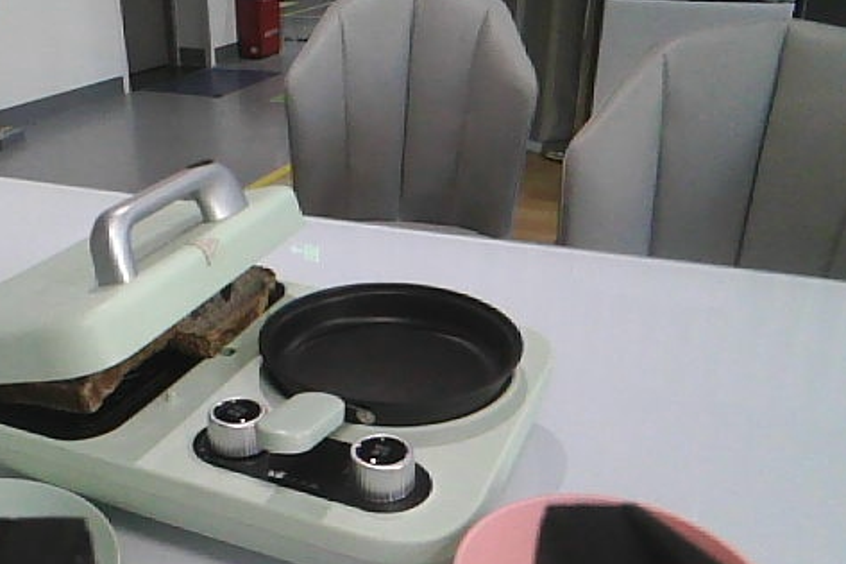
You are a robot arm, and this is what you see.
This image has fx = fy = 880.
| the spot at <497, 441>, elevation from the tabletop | 2.3 inches |
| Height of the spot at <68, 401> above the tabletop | 3.0 inches |
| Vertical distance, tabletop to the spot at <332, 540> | 2.1 inches |
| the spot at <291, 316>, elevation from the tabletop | 3.0 inches |
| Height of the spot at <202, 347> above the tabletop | 2.6 inches |
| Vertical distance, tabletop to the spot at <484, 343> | 2.5 inches |
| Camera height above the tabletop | 12.8 inches |
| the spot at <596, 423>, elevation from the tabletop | 0.0 inches |
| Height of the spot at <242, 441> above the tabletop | 2.8 inches |
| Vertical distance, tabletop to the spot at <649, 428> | 0.0 inches |
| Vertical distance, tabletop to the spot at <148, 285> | 5.4 inches |
